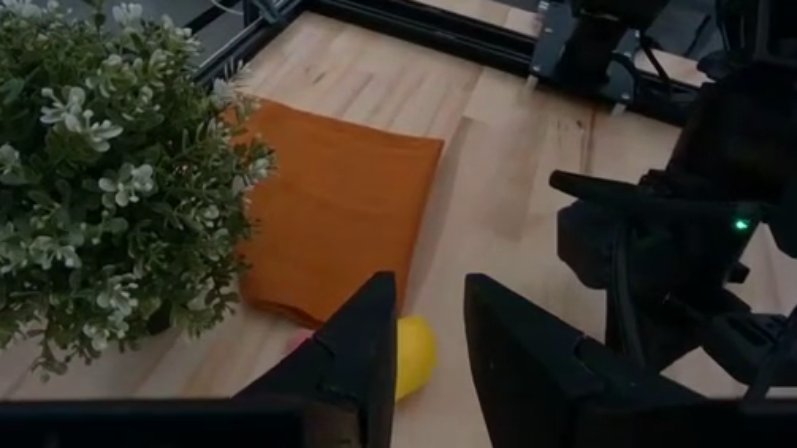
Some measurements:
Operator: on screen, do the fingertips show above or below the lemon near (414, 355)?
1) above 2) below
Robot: 1
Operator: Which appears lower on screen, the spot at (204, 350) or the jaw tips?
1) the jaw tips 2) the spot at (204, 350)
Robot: 2
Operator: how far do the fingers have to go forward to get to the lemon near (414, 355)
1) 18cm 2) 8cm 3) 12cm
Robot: 1
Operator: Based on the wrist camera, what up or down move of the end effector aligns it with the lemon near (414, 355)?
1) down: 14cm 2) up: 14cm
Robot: 1
